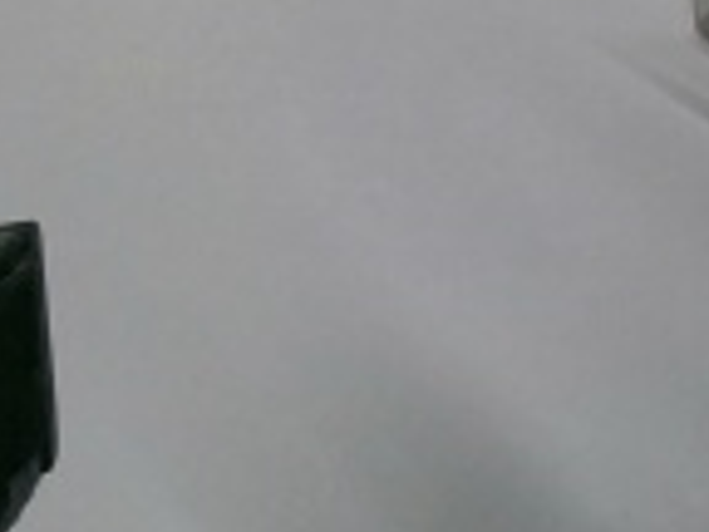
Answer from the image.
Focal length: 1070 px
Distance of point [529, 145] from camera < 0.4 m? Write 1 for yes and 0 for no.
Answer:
1
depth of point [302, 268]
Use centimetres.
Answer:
19.3 cm
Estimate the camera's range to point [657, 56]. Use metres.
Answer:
0.192 m
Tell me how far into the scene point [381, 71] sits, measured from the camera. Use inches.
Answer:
8.4 in
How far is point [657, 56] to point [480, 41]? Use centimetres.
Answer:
3.5 cm
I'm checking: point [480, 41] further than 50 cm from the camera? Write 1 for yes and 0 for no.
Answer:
0
